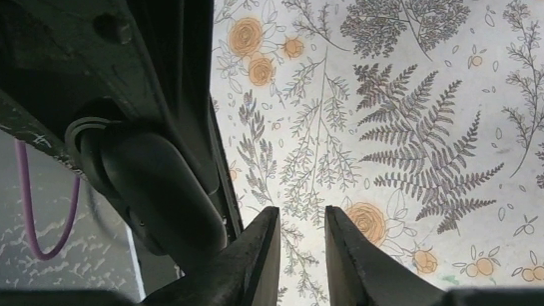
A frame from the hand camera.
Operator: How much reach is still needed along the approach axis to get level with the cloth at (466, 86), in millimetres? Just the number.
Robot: 178
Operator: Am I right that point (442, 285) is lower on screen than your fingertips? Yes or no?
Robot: Yes.
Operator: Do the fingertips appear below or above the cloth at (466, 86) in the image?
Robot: Below.
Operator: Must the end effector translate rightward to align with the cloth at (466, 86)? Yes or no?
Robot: Yes.
